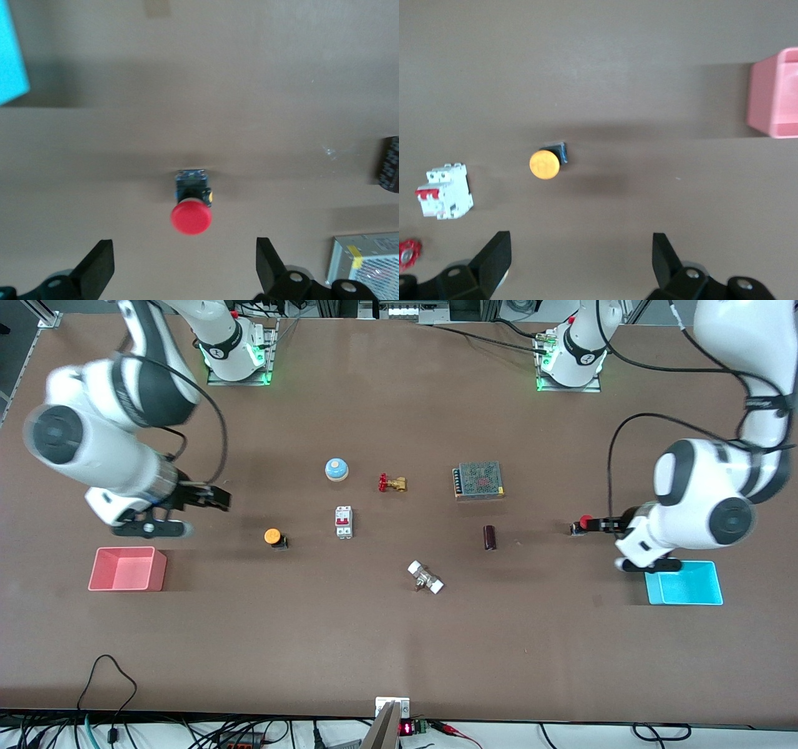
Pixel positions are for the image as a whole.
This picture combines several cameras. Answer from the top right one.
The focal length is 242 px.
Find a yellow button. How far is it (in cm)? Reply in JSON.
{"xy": [545, 164], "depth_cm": 31.9}
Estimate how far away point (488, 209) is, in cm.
41.9
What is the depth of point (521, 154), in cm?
39.6
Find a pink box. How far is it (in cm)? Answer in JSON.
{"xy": [775, 93], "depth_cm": 29.7}
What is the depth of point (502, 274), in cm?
13.9
